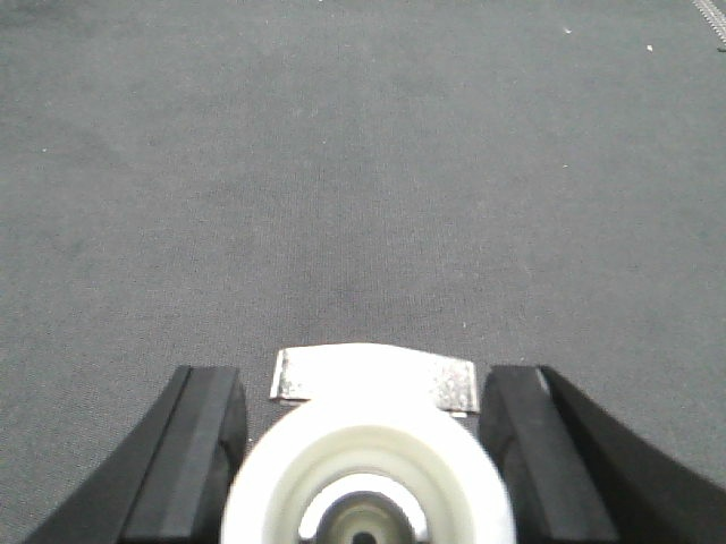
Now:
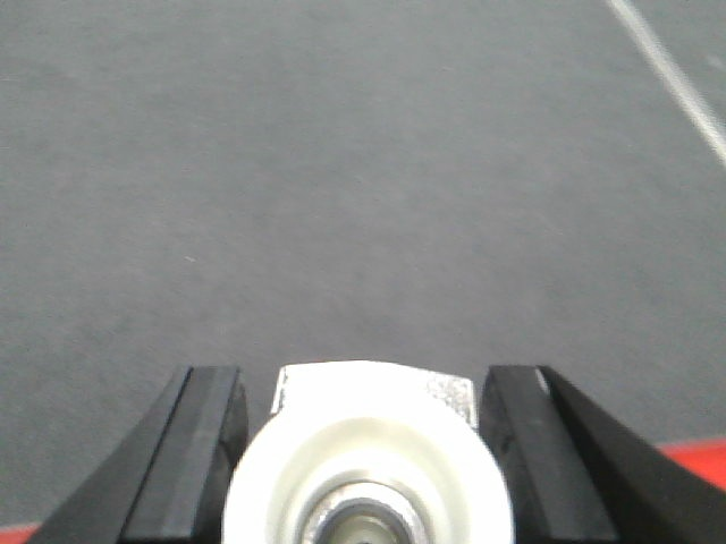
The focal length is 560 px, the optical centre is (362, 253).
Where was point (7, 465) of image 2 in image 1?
out of view
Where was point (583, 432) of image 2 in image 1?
on the gripper
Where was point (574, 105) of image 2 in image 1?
[674, 196]
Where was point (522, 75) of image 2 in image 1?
[610, 152]
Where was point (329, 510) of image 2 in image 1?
moved
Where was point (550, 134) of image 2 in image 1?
[646, 235]
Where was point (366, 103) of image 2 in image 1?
[419, 181]
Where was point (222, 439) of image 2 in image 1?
on the gripper
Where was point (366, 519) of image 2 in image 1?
moved
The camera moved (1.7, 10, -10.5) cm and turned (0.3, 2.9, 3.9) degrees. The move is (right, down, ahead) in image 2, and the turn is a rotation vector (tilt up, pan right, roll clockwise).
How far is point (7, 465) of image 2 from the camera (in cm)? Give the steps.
Match in image 1: out of view, so can't triangulate
Depth by eye: about 39.0 cm
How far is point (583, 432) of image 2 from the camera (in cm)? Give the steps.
Match in image 1: it moves with the camera, so can't triangulate
Depth by eye: about 8.5 cm
